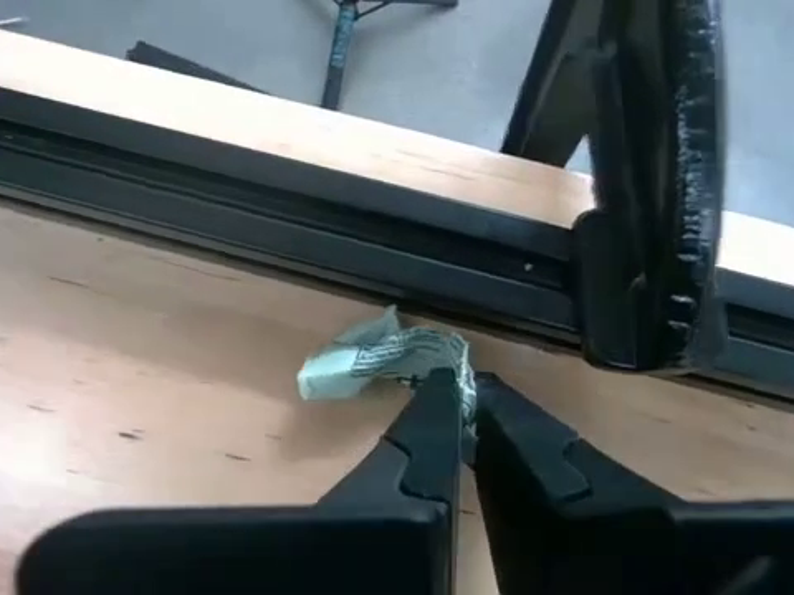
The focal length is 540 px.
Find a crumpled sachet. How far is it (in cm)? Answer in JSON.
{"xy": [374, 359], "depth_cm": 10.4}
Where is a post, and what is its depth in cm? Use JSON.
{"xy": [645, 182], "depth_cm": 7.9}
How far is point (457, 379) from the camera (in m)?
0.101
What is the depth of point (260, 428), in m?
0.109
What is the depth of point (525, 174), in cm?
10.6
